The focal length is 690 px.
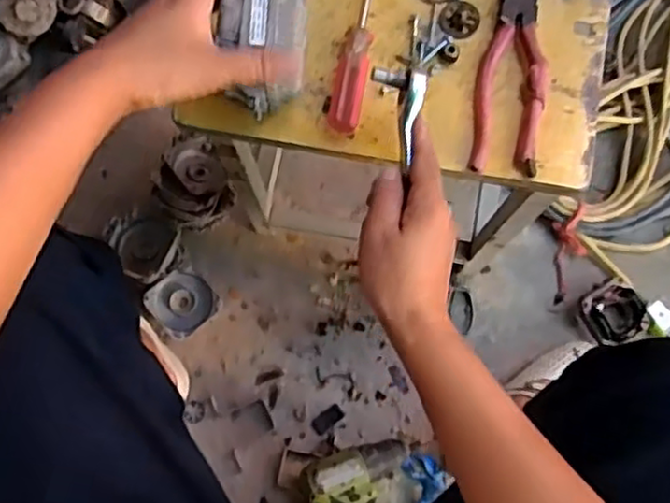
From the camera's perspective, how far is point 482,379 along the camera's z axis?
0.429 metres

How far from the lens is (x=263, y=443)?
2.980ft

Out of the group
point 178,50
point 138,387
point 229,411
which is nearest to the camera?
point 178,50

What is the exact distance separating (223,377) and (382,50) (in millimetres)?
535

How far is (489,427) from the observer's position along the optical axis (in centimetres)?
41.5

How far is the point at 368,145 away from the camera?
0.547 metres

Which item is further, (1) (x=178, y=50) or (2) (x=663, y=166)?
(2) (x=663, y=166)

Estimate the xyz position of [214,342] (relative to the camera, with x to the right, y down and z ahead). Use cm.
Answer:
(-16.4, 12.4, 94.7)

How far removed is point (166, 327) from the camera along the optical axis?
0.940m

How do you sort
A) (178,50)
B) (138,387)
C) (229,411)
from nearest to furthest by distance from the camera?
(178,50)
(138,387)
(229,411)

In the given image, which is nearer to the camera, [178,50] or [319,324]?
[178,50]

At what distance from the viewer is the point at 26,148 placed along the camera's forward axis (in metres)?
0.380

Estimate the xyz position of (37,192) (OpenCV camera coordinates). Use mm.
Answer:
(-165, -33, 385)

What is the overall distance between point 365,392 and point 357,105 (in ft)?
1.615

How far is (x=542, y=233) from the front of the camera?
38.29 inches

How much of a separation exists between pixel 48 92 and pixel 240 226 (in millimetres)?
586

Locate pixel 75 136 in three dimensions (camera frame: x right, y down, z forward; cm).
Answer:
(-14.9, -6.6, 39.9)

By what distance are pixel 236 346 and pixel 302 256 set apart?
15.3 centimetres

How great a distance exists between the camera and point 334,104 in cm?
53.7

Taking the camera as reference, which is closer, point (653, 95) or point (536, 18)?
point (536, 18)

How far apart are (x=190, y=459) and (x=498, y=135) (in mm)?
352

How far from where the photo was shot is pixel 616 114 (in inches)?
39.87

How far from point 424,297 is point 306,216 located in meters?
0.552
